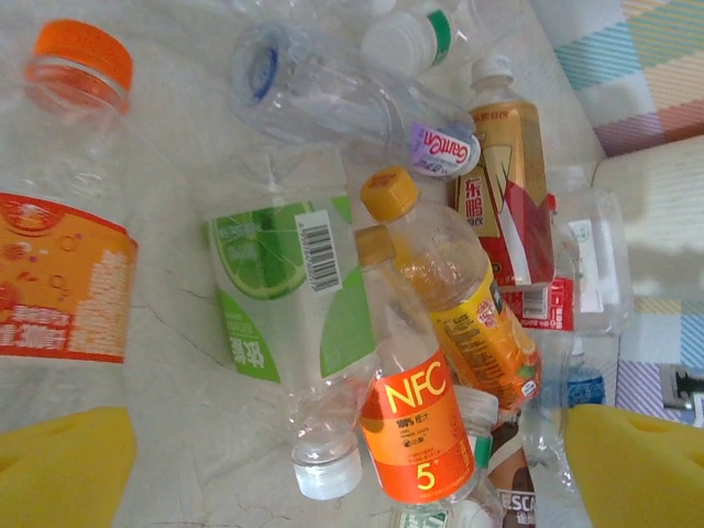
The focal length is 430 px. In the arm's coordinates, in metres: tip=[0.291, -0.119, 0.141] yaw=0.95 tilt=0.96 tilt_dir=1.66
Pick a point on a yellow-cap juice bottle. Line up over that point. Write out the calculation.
Yellow-cap juice bottle: at (468, 297)
Where the gripper would land: (127, 374)
Error right in the picture ≈ 0.173 m
Error up in the picture ≈ 0.033 m
Picture right, in the arm's axes = (cos(yaw), sin(yaw)) = (cos(0.95), sin(0.95)) = (0.582, 0.813)
Picture up, in the arm's axes = (-sin(yaw), cos(yaw)) = (-0.813, 0.582)
Move = error right · picture right + error up · picture up = 0.173 · (0.582, 0.813) + 0.033 · (-0.813, 0.582) = (0.074, 0.160) m
New position = tip + move = (0.291, -0.119) + (0.074, 0.160) = (0.365, 0.041) m
Distance to move = √(0.074² + 0.160²) = 0.176 m
Lined up before moving (within 0.02 m)? 0.176 ≥ 0.02, so no
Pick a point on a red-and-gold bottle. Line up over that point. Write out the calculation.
Red-and-gold bottle: at (512, 176)
Where the gripper would land: (127, 374)
Error right in the picture ≈ 0.235 m
Error up in the picture ≈ 0.121 m
Picture right, in the arm's axes = (cos(yaw), sin(yaw)) = (cos(0.95), sin(0.95)) = (0.582, 0.813)
Picture up, in the arm's axes = (-sin(yaw), cos(yaw)) = (-0.813, 0.582)
Move = error right · picture right + error up · picture up = 0.235 · (0.582, 0.813) + 0.121 · (-0.813, 0.582) = (0.038, 0.261) m
New position = tip + move = (0.291, -0.119) + (0.038, 0.261) = (0.329, 0.142) m
Distance to move = √(0.038² + 0.261²) = 0.264 m
Lined up before moving (within 0.02 m)? 0.264 ≥ 0.02, so no
